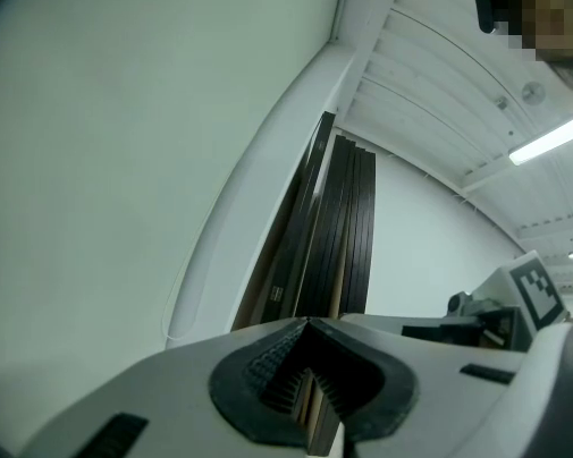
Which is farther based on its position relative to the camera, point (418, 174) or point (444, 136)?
point (418, 174)

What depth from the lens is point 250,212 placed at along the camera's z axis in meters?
0.608

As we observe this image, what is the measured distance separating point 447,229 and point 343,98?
6.999 ft

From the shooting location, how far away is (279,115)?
70.0 cm

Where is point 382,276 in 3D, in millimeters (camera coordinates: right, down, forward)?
(986, 488, 1558)

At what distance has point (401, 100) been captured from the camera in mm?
1310

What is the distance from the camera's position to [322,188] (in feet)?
2.684

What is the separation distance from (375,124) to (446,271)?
209.6 cm

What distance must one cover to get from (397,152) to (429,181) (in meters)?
0.649

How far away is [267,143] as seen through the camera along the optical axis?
66.6 centimetres

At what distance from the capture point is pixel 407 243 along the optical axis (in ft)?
5.413

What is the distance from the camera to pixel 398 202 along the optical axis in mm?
1766

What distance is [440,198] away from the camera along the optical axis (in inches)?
71.62

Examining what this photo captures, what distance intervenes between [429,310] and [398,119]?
226.9 cm

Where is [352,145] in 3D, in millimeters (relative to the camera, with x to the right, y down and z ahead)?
(370, -485, 884)

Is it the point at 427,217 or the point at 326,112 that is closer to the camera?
the point at 326,112

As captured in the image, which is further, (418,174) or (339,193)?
(418,174)
